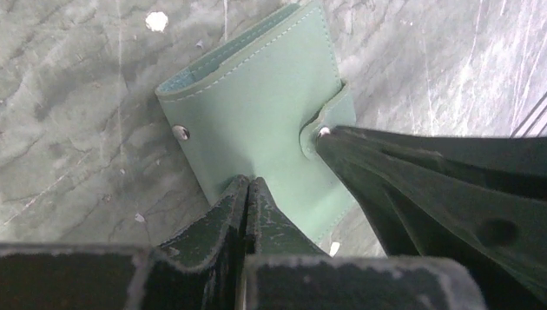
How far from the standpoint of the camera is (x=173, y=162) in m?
0.14

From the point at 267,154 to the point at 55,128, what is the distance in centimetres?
7.6

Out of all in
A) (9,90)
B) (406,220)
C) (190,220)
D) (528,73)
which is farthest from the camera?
(528,73)

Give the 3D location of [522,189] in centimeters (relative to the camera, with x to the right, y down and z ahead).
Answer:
(6.2, 0.9, 9.5)

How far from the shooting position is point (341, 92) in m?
0.17

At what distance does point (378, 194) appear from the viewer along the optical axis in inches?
5.39

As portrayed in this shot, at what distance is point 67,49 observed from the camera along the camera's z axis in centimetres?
10.5

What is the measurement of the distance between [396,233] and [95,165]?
0.11m

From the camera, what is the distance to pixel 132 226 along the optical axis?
133mm

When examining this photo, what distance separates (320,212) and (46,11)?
141 mm

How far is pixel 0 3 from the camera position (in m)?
0.09

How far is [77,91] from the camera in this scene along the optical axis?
0.11 metres

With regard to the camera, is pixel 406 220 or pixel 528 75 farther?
pixel 528 75

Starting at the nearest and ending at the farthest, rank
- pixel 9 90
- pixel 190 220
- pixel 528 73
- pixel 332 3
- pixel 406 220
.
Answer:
pixel 9 90
pixel 406 220
pixel 190 220
pixel 332 3
pixel 528 73

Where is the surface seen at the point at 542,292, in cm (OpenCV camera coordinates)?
(5.7, 2.9, 8.1)

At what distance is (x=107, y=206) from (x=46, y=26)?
2.31 inches

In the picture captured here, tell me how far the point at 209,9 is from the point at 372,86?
0.363ft

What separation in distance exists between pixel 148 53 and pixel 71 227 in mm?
61

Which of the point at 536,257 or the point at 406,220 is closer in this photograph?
the point at 536,257

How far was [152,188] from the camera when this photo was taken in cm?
13.5

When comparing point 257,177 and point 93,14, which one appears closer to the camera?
point 93,14

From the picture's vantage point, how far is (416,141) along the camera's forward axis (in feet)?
0.41

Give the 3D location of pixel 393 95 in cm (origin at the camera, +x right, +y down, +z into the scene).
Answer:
(7.2, -3.6, 22.7)
